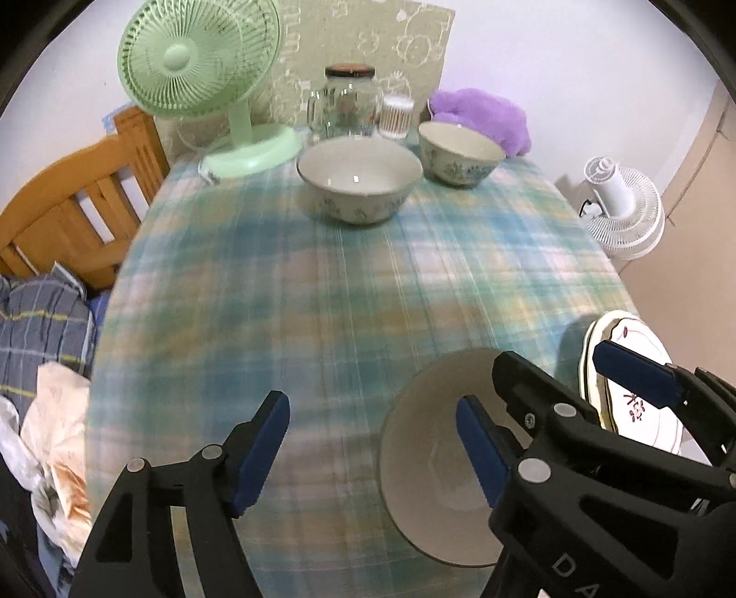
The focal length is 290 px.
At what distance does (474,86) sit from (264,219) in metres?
0.496

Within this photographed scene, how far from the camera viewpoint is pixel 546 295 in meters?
0.280

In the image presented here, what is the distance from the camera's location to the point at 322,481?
0.169m

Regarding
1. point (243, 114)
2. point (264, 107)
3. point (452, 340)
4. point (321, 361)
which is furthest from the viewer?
point (264, 107)

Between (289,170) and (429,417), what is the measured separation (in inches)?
14.55

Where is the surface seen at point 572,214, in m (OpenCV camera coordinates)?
(0.362, -0.158, 0.395)

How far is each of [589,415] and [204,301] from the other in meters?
0.290

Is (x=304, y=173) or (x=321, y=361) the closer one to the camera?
(x=321, y=361)

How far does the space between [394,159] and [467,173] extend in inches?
4.06

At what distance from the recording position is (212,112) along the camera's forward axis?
26.2 centimetres

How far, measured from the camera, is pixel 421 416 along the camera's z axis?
13.8cm

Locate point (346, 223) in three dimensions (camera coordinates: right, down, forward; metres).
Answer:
(-0.024, -0.085, 0.311)

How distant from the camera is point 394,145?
294 mm

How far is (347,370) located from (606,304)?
1.148 ft

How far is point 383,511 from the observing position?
0.159 meters

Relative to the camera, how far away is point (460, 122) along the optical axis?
0.432 metres

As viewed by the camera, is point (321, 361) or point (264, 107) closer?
point (321, 361)

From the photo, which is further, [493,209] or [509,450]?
[493,209]

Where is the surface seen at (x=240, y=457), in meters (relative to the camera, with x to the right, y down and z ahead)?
(-0.037, 0.044, 0.066)

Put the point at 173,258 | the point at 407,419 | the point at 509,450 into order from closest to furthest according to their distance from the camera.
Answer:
the point at 509,450
the point at 407,419
the point at 173,258

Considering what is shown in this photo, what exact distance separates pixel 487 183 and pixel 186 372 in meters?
0.464

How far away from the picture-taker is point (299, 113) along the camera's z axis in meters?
0.453

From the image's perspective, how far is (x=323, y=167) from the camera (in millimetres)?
288
